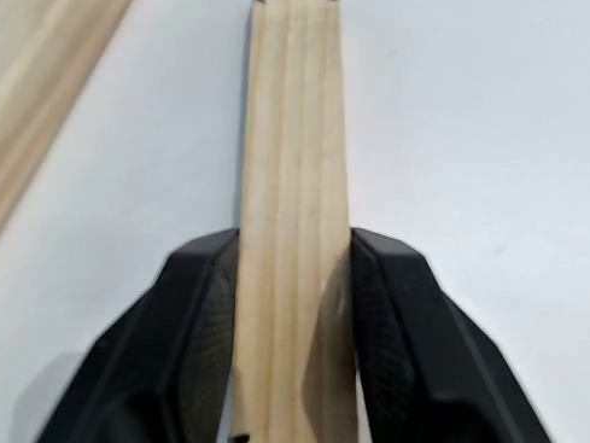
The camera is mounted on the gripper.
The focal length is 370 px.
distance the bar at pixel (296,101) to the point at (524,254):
7.8 cm
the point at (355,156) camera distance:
11.2 cm
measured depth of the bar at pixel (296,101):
11.3 cm
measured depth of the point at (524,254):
10.1 cm
